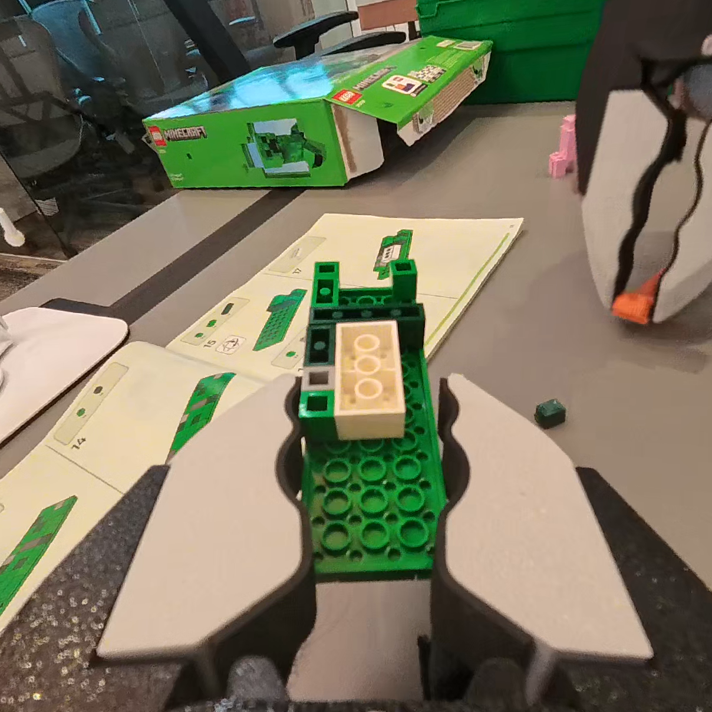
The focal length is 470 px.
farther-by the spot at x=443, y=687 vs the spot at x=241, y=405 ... 0.02m
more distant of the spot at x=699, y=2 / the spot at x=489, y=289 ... the spot at x=489, y=289
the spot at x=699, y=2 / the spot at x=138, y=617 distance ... 0.25m
